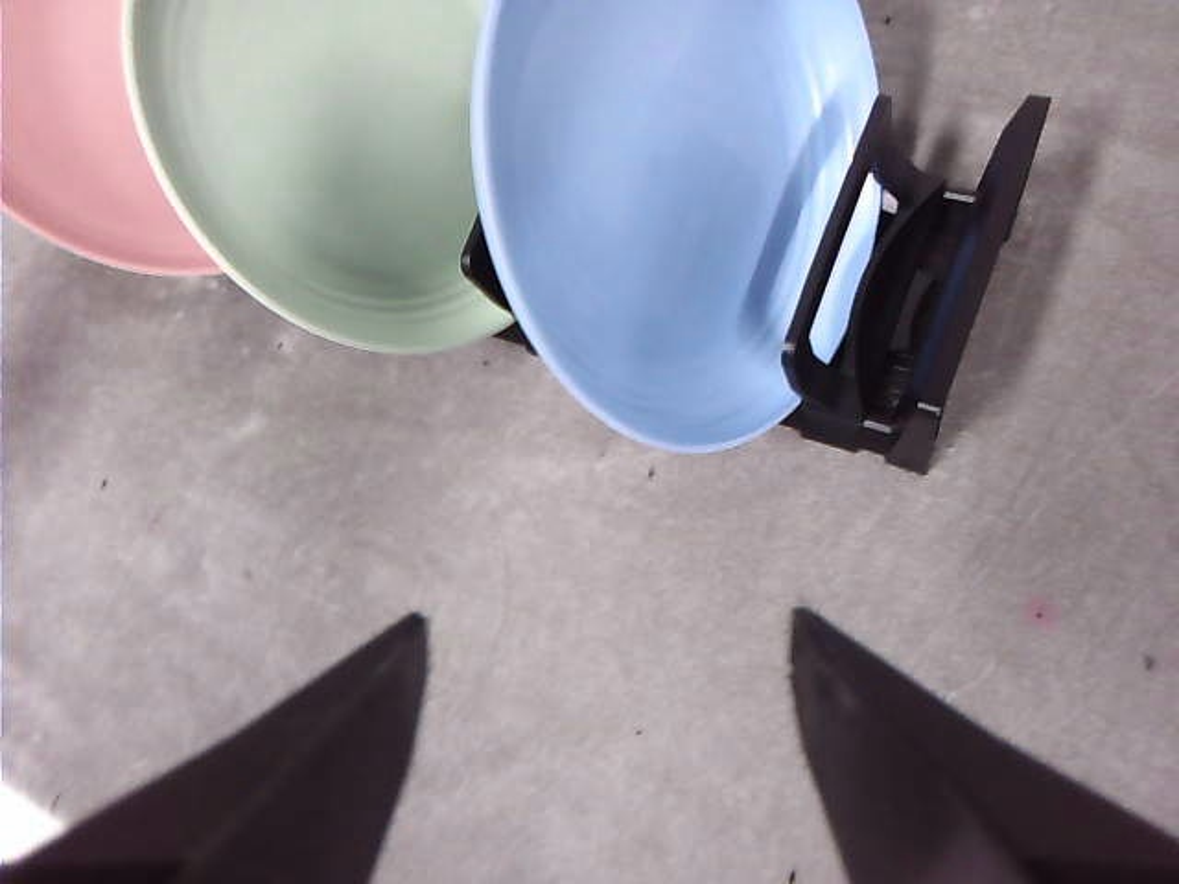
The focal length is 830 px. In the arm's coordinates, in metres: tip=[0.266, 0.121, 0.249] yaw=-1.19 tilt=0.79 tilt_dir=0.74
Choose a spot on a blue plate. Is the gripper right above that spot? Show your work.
Blue plate: pixel (662, 203)
Spot straight below the gripper: (793, 706)
Gap right in the image: about -0.022 m
Gap up in the image: about 0.167 m
Image right, in the arm's axes = (cos(yaw), sin(yaw)) = (cos(-1.19), sin(-1.19)) = (0.372, -0.928)
Image up, in the arm's axes = (-sin(yaw), cos(yaw)) = (0.928, 0.372)
Move = gap right * image right + gap up * image up = -0.022 * (0.372, -0.928) + 0.167 * (0.928, 0.372) = (0.147, 0.083) m
New position = tip + move = (0.266, 0.121) + (0.147, 0.083) = (0.413, 0.204) m
Length of the move = sqrt(0.147^2 + 0.083^2) = 0.169 m
Lined up (within 0.02 m)? 0.169 >= 0.02, so no
